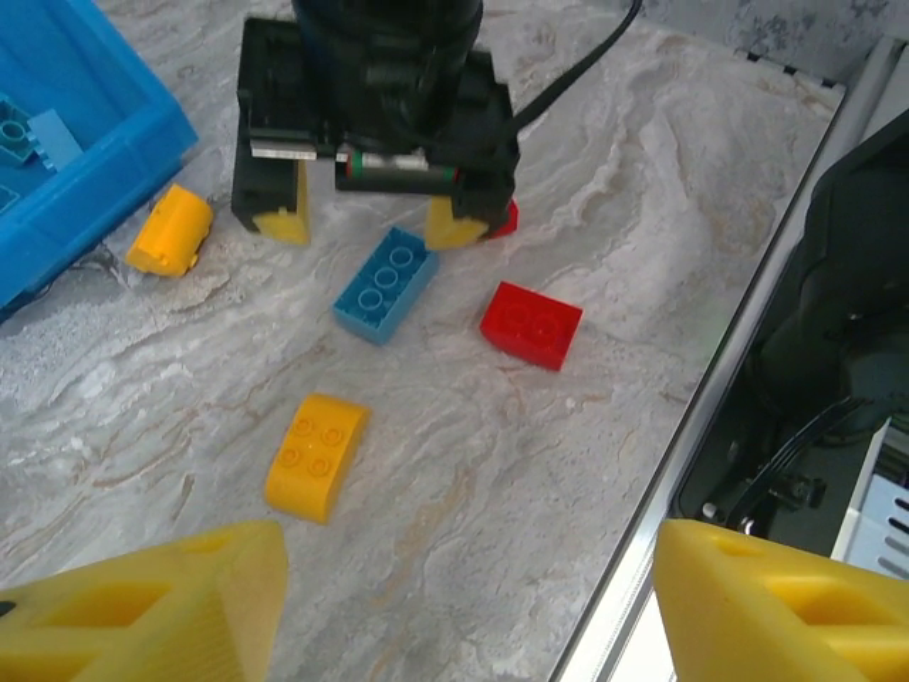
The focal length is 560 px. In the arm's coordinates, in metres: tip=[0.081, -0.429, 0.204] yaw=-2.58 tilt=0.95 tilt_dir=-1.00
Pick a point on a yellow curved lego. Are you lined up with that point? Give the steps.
Yellow curved lego: at (165, 247)
Where the gripper would land if lowered vertically: (476, 611)
Gap right in the picture ≈ -0.179 m
Gap up in the picture ≈ 0.187 m
Picture right, in the arm's axes = (cos(yaw), sin(yaw)) = (cos(-2.58), sin(-2.58)) = (-0.846, -0.533)
Picture up, in the arm's axes = (-sin(yaw), cos(yaw)) = (0.533, -0.846)
Move = gap right · picture right + gap up · picture up = -0.179 · (-0.846, -0.533) + 0.187 · (0.533, -0.846) = (0.251, -0.063) m
Target = tip + move = (0.081, -0.429) + (0.251, -0.063) = (0.332, -0.492) m
Length of the move = √(0.251² + (-0.063)²) = 0.259 m
Lined up (within 0.02 m)? 0.259 ≥ 0.02, so no
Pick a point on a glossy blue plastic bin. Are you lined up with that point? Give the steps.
Glossy blue plastic bin: at (67, 63)
Where the gripper would land if lowered vertically: (476, 611)
Gap right in the picture ≈ -0.262 m
Gap up in the picture ≈ 0.315 m
Picture right, in the arm's axes = (cos(yaw), sin(yaw)) = (cos(-2.58), sin(-2.58)) = (-0.846, -0.533)
Picture up, in the arm's axes = (-sin(yaw), cos(yaw)) = (0.533, -0.846)
Move = gap right · picture right + gap up · picture up = -0.262 · (-0.846, -0.533) + 0.315 · (0.533, -0.846) = (0.390, -0.127) m
Target = tip + move = (0.081, -0.429) + (0.390, -0.127) = (0.471, -0.556) m
Length of the move = √(0.390² + (-0.127)²) = 0.410 m
Lined up (within 0.02 m)? 0.410 ≥ 0.02, so no
